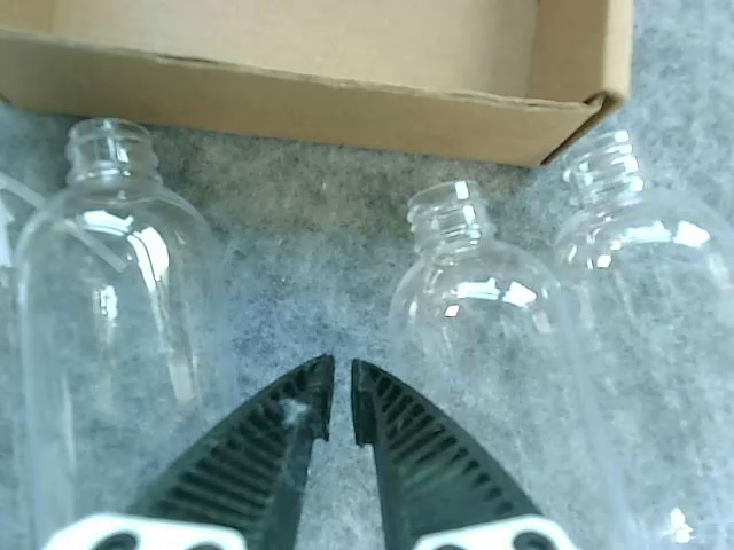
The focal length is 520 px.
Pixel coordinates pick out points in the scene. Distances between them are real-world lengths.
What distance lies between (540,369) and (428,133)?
0.070 m

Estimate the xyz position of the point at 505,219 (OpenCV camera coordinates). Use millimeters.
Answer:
(35, -16, 146)

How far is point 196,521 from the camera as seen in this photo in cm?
7.7

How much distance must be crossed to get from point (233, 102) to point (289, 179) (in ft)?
0.089

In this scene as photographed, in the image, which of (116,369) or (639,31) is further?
(639,31)

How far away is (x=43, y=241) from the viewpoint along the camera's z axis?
0.135 m

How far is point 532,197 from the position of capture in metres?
0.148

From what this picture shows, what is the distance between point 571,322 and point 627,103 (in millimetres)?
68

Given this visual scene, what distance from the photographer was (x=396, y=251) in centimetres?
14.3

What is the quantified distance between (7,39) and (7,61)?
1.2cm

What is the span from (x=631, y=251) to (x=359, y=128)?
0.273ft

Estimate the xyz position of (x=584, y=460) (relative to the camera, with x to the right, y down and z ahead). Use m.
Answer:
(0.054, 0.049, 0.137)

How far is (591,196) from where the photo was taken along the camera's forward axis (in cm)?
14.8

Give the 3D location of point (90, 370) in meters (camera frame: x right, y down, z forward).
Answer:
(-0.074, 0.024, 0.133)

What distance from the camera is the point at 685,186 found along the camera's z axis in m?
0.150

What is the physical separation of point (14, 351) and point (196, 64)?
0.087m

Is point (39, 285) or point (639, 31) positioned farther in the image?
point (639, 31)

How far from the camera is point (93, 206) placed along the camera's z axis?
0.445ft

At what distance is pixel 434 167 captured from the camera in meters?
0.148

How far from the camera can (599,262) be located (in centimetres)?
14.6

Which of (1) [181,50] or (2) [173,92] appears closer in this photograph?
(2) [173,92]
